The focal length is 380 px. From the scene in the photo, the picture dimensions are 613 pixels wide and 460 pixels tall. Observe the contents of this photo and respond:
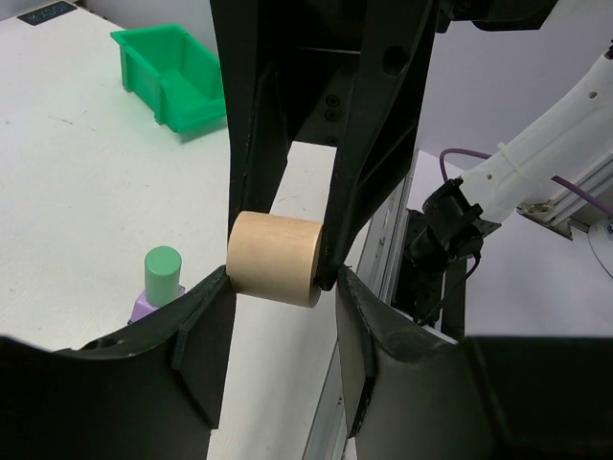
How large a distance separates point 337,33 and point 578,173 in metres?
0.701

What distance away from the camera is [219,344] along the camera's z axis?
9.3cm

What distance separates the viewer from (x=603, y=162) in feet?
2.039

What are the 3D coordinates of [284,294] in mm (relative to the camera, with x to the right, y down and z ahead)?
(-5, 21, 130)

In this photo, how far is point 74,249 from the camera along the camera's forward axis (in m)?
0.428

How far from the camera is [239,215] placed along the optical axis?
134mm

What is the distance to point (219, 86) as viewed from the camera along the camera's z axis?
0.625 meters

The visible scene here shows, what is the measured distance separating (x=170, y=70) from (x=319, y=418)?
0.617 m

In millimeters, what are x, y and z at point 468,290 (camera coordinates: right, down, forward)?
(264, 89, 583)

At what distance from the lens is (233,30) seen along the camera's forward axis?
5.02 inches

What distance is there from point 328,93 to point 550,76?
0.633 m

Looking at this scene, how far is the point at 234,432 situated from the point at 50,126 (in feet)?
1.563

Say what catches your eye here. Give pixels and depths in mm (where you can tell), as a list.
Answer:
- lilac block (142, 309)
- cream block (273, 259): 125 mm
- mint green cylinder (163, 271): 307 mm

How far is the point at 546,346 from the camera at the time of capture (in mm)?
33

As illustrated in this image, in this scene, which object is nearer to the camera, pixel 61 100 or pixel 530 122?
pixel 61 100

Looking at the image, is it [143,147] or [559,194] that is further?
[559,194]

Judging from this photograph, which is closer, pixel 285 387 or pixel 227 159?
pixel 285 387

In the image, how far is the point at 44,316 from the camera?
37.7 centimetres
